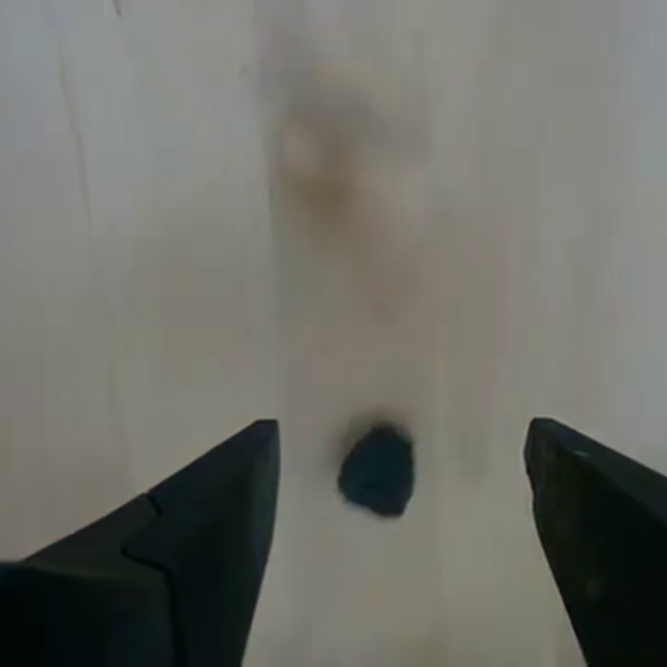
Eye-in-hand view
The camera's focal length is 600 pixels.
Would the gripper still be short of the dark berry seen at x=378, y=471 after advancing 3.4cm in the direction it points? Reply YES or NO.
YES

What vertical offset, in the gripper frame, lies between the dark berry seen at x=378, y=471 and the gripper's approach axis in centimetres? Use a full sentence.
For the arm to point straight at the dark berry seen at x=378, y=471, its up/down shift in the gripper's own frame is 4.4cm down.

